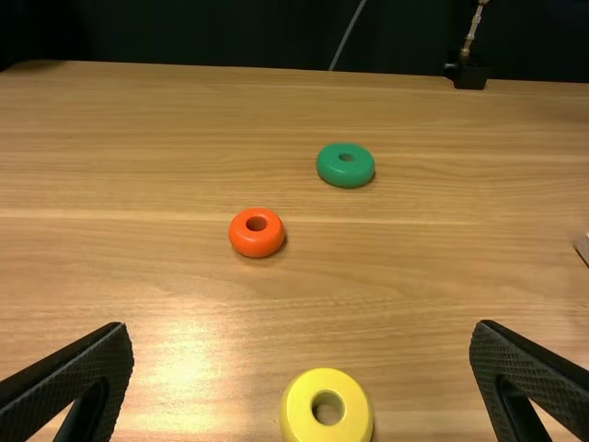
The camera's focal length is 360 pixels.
**Measure the surface at <135, 284> to the surface at <433, 394>, straight line. Measure in inches. Round it. Digits only.**
8

**Determine whether the surface at <110, 165> or the surface at <323, 325> is closer to the camera.**
surface at <323, 325>

**Compare the depth of the surface at <433, 394> and the surface at <428, 228>. Which is farther?**
surface at <428, 228>

